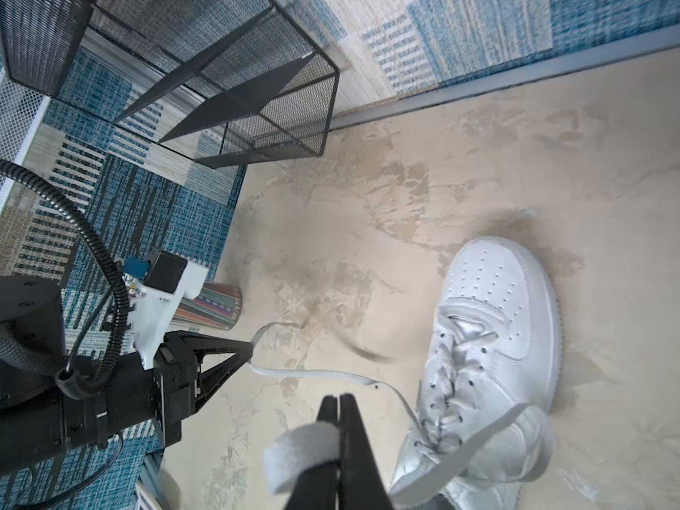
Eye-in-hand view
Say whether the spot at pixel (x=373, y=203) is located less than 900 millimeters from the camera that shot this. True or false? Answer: True
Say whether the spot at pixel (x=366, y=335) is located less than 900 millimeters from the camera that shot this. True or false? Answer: True
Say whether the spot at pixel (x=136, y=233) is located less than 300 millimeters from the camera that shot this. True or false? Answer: False
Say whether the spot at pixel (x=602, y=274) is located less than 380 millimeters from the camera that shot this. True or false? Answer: True
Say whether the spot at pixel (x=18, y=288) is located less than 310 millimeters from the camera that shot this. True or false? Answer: True
